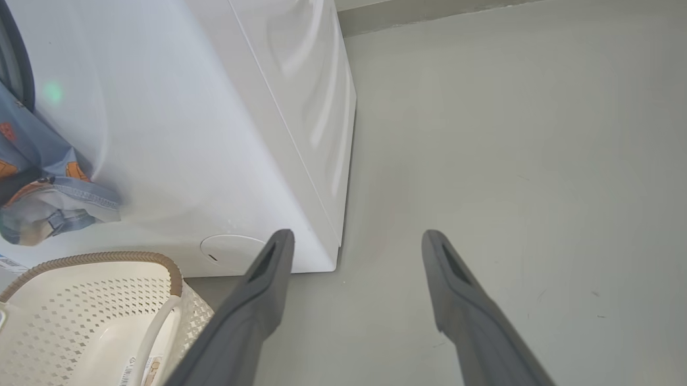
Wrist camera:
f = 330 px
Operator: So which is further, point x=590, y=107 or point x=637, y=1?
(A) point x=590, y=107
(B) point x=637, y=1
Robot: (B) point x=637, y=1
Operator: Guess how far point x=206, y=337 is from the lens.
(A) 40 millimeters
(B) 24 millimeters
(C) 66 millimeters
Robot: (C) 66 millimeters
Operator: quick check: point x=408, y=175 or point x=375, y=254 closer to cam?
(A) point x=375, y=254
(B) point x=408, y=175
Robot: (A) point x=375, y=254
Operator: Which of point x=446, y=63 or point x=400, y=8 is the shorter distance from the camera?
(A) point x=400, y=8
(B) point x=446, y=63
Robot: (B) point x=446, y=63
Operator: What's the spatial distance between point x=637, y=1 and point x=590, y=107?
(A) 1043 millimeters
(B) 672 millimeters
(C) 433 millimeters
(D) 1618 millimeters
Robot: (C) 433 millimeters
